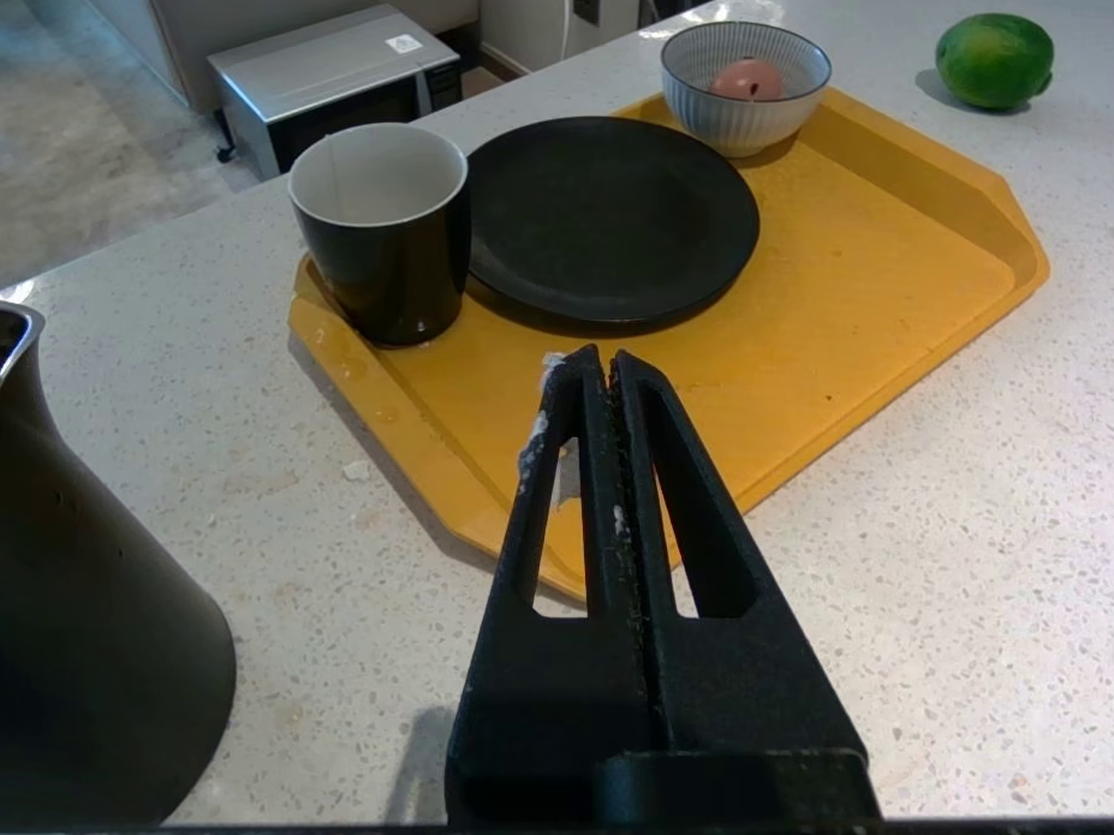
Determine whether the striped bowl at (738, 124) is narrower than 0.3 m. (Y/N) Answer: Y
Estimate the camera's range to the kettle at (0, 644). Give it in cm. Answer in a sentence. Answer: From where the picture was taken, the kettle at (0, 644) is about 21.0 cm away.
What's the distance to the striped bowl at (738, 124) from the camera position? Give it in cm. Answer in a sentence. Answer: From the lens, the striped bowl at (738, 124) is about 52.6 cm away.
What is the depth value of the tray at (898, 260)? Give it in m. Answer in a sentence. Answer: The distance from the camera to the tray at (898, 260) is 0.501 m.
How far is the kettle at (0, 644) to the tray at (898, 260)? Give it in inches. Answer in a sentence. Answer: distance from the kettle at (0, 644) to the tray at (898, 260) is roughly 19.9 in
